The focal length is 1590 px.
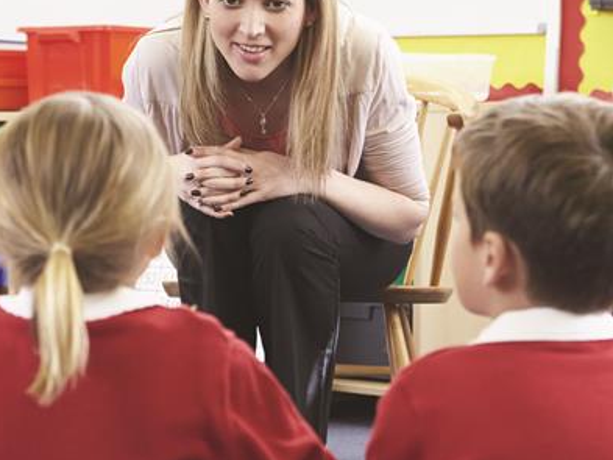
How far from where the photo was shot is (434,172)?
3025mm

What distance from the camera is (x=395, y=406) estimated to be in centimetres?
125

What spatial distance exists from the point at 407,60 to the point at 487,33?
14.6 inches

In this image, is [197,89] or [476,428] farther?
[197,89]

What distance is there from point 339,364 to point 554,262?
192 centimetres

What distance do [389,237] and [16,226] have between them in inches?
45.6

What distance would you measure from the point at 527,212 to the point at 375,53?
3.37ft

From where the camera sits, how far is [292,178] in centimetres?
220

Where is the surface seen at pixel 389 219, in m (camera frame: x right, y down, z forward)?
(0.12, -0.02, 2.29)

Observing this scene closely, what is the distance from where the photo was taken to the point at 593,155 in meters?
1.27

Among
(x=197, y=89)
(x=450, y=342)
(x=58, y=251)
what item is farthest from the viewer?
(x=450, y=342)

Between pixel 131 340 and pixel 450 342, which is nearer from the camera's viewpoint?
pixel 131 340

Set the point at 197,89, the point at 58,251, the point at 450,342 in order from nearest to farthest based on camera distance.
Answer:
the point at 58,251 → the point at 197,89 → the point at 450,342

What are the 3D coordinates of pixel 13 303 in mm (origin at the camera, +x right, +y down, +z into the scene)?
(-233, 58, 1250)

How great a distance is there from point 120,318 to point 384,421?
0.23 m

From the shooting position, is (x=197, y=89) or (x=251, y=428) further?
(x=197, y=89)

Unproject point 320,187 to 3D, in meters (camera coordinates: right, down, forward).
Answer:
(0.02, -0.06, 2.22)

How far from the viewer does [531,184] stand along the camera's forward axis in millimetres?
1269

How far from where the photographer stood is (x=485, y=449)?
47.2 inches

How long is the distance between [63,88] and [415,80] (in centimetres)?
96

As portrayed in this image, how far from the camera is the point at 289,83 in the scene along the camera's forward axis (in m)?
2.24

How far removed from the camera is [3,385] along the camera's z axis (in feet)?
3.96

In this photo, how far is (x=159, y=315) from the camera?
1.24 meters
